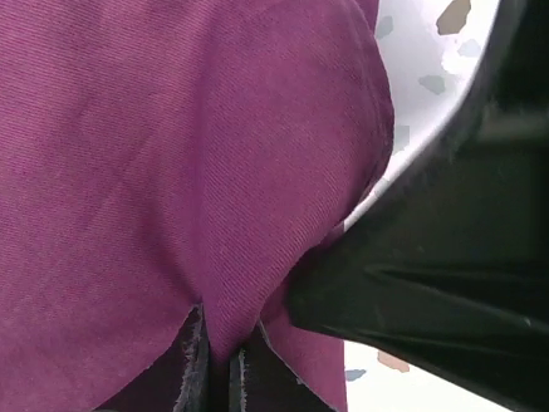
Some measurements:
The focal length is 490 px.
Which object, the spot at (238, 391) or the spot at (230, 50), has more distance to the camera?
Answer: the spot at (230, 50)
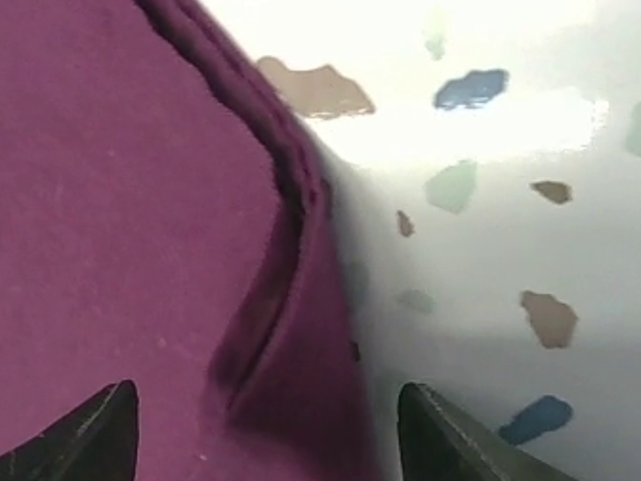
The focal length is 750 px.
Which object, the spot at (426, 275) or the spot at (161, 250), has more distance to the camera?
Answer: the spot at (161, 250)
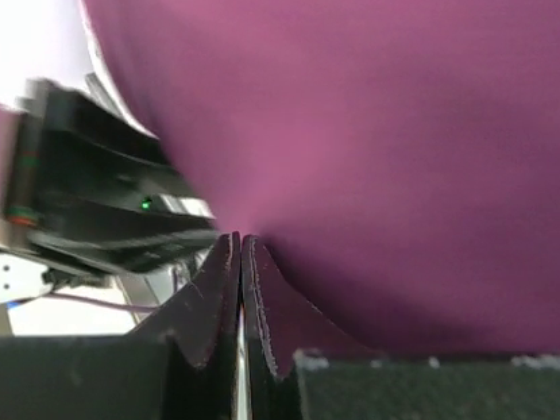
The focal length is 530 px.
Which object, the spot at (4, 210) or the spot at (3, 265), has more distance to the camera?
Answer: the spot at (3, 265)
